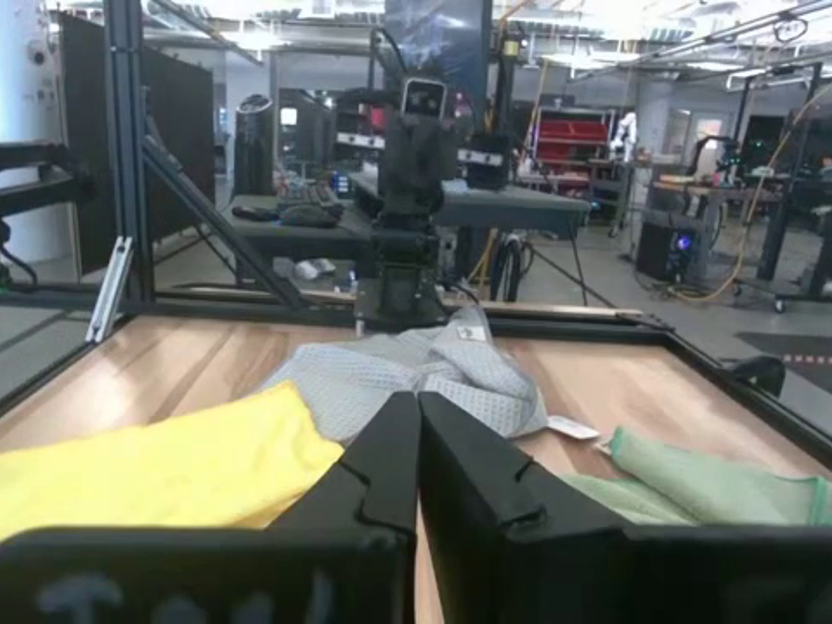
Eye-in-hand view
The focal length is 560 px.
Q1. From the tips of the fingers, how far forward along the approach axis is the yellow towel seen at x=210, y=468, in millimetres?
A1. About 261 millimetres.

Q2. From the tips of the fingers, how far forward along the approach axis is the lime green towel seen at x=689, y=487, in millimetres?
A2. About 243 millimetres.

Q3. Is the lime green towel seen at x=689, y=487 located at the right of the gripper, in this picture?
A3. Yes.

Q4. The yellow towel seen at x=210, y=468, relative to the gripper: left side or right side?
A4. Left.

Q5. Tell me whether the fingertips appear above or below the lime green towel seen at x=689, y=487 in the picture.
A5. Above.

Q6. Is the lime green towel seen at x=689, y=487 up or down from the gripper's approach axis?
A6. Down.

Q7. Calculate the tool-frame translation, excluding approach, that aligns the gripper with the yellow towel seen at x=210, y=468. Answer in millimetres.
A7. 126 millimetres to the left and 202 millimetres down.

